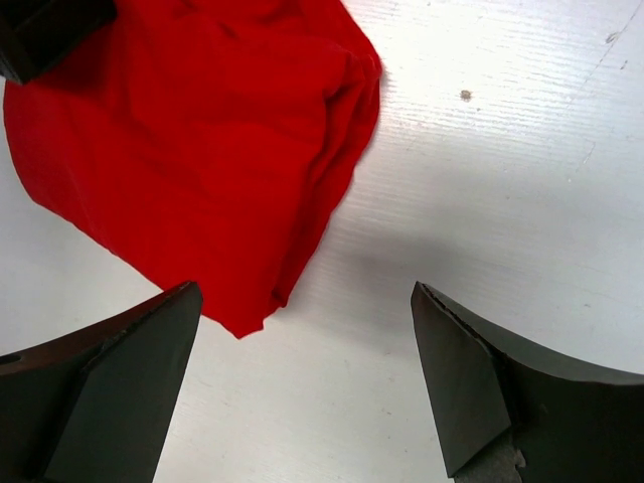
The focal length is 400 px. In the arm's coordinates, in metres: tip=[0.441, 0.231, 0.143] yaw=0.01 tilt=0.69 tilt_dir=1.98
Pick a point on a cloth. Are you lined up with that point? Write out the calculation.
Cloth: at (199, 135)
Going straight down, the gripper lands at: (371, 226)
Error right in the image ≈ -0.116 m
Error up in the image ≈ 0.059 m
Image right, in the arm's axes = (cos(yaw), sin(yaw)) = (cos(0.01), sin(0.01)) = (1.000, 0.010)
Image up, in the arm's axes = (-sin(yaw), cos(yaw)) = (-0.010, 1.000)
Move = error right · image right + error up · image up = -0.116 · (1.000, 0.010) + 0.059 · (-0.010, 1.000) = (-0.117, 0.058) m
New position = tip + move = (0.441, 0.231) + (-0.117, 0.058) = (0.324, 0.289) m
Distance to move = √((-0.117)² + 0.058²) = 0.131 m
Lined up (within 0.02 m)? 0.131 ≥ 0.02, so no
